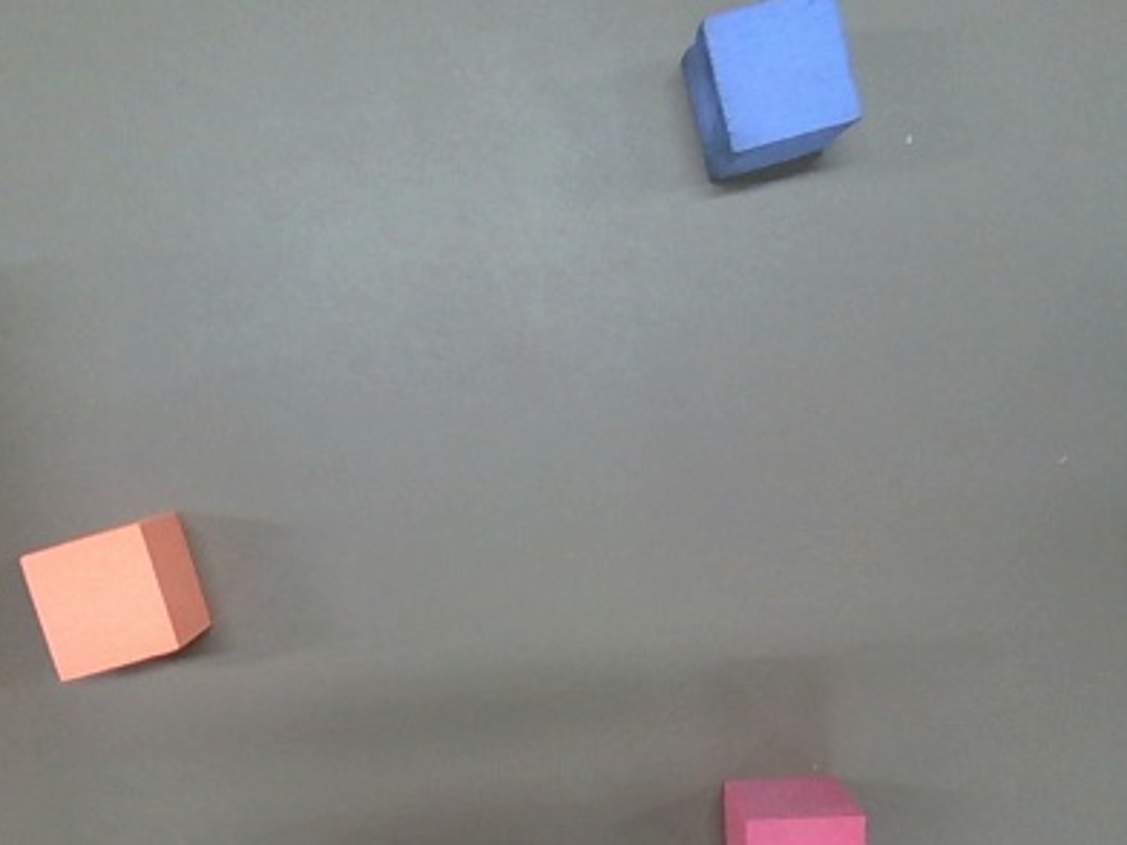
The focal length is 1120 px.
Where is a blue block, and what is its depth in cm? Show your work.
Location: (769, 70)
Opposite edges: (691, 103), (849, 63)
Span in pixels = sqrt((849 - 691)^2 + (103 - 63)^2) = 163 px
Actual span ≈ 7.3 cm
Distance from the camera = focal length * actual span / span in pixels = 1120 * 7.3 / 163 = 50.2 cm
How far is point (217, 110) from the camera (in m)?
0.539
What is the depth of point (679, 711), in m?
0.589
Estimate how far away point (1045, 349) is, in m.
0.559
